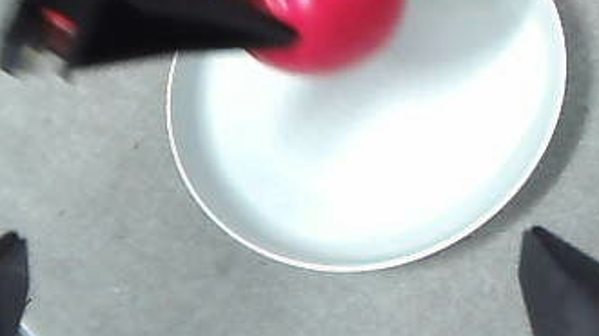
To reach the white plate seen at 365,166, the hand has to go right.
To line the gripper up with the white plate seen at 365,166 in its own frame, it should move 0.040 m right and 0.104 m down.
